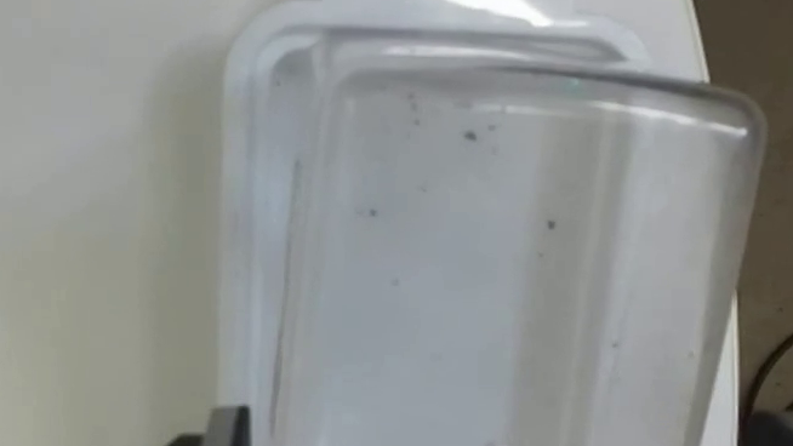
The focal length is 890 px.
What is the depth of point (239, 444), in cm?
14.1
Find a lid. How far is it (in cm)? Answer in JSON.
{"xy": [492, 188], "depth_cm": 22.8}
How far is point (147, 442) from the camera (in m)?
0.258
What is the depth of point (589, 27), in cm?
21.8
